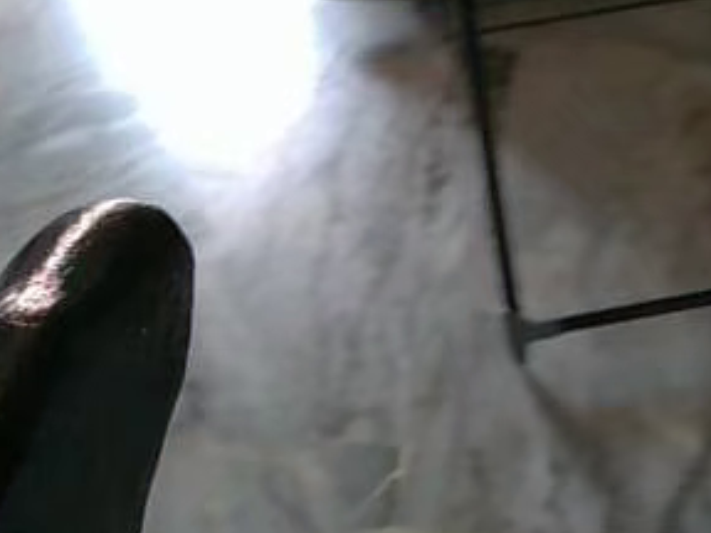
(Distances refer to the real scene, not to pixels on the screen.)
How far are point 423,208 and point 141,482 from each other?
1.194 metres

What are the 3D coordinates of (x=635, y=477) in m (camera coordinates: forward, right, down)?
(0.952, 0.268, 0.201)

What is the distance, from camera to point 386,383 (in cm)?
108.6

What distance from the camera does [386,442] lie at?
1030 mm

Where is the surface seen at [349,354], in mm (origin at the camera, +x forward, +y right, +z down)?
(1124, -5, 96)

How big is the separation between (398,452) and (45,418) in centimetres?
96.8

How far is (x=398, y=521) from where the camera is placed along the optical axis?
3.164 feet

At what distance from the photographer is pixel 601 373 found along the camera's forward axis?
3.425 feet

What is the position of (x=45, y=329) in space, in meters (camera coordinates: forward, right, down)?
(0.077, -0.023, 0.005)

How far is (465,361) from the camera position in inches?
42.91

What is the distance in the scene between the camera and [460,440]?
40.03 inches

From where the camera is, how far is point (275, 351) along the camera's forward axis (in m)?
1.146

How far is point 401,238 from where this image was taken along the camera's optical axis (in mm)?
1249

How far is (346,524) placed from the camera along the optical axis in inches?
38.36
